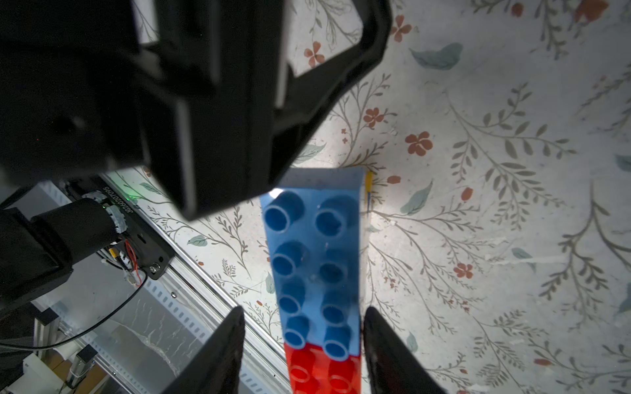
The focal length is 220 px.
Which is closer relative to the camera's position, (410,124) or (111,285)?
(410,124)

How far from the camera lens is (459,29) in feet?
0.42

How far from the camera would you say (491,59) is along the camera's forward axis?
0.13 m

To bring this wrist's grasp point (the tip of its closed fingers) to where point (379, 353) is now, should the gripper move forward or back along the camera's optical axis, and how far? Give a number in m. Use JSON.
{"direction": "back", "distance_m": 0.019}

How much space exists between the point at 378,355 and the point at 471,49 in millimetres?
159

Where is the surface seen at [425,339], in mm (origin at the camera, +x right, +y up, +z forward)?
(116, -132, 214)

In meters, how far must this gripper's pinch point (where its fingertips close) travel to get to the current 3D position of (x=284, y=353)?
0.25

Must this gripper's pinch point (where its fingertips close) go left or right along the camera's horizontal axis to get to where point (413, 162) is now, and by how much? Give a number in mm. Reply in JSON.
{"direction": "right", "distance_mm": 78}

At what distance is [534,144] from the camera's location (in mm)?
136

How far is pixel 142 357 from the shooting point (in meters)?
0.44

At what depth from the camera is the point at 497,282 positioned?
0.17 metres

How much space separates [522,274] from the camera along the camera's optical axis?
0.17 m

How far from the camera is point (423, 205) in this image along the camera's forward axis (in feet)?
0.56

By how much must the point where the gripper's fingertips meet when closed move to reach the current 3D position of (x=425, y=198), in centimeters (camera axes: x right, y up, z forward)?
(9.0, 4.7, 7.2)

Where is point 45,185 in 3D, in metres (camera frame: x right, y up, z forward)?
(-0.373, 0.010, 0.316)

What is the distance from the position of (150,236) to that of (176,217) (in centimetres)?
5.5

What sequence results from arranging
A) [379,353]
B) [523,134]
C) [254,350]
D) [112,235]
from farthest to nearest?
[254,350] → [112,235] → [523,134] → [379,353]

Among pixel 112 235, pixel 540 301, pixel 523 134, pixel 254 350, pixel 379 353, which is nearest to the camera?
pixel 379 353

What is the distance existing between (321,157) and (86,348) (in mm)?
725

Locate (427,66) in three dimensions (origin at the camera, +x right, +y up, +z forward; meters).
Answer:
(0.076, 0.074, 0.139)

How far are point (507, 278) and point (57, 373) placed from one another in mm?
1093

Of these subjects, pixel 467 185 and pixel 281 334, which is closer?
pixel 467 185

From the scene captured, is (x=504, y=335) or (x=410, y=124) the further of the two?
(x=504, y=335)

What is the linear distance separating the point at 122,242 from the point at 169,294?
3.75 inches

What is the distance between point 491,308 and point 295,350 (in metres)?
0.18

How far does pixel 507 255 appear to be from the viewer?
16.3cm

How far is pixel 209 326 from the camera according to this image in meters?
0.32
